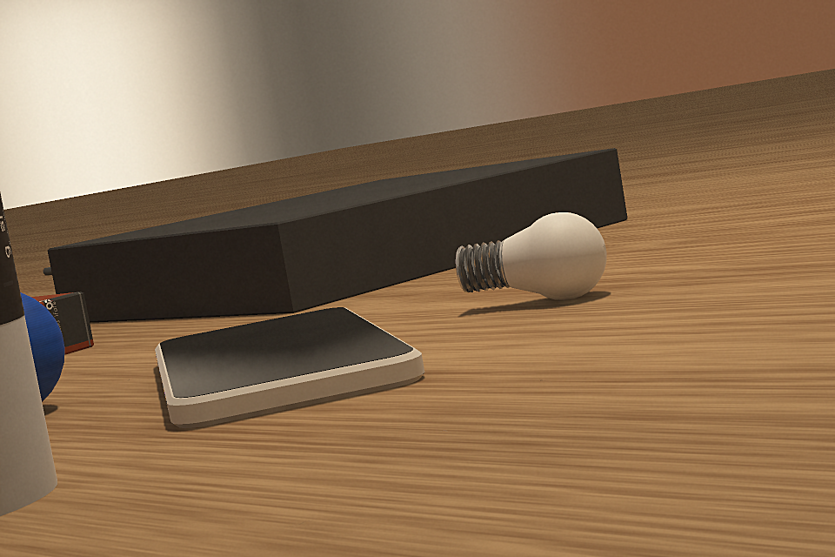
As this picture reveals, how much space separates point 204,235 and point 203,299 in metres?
0.029

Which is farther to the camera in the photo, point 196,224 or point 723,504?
point 196,224

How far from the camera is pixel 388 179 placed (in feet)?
2.853

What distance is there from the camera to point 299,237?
0.615 m

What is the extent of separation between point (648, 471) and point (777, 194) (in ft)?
1.735

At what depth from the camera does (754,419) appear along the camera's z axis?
11.58 inches

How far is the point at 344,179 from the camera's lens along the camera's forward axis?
2.242m

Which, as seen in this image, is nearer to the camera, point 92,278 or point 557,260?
point 557,260

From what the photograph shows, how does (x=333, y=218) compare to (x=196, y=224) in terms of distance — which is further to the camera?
(x=196, y=224)

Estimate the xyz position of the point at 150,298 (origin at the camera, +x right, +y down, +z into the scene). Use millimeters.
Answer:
(-121, 9, 679)

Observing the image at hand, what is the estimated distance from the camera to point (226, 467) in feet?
1.096

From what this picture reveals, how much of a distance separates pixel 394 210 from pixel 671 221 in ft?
0.494

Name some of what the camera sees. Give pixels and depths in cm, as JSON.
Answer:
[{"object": "box", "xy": [330, 240], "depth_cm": 62.7}]

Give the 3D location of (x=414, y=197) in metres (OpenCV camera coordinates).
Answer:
(-0.001, -0.036, 0.663)

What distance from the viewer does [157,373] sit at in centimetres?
50.3

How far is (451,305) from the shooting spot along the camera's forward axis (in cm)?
55.1

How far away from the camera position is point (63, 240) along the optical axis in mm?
1768

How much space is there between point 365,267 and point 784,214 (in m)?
0.189
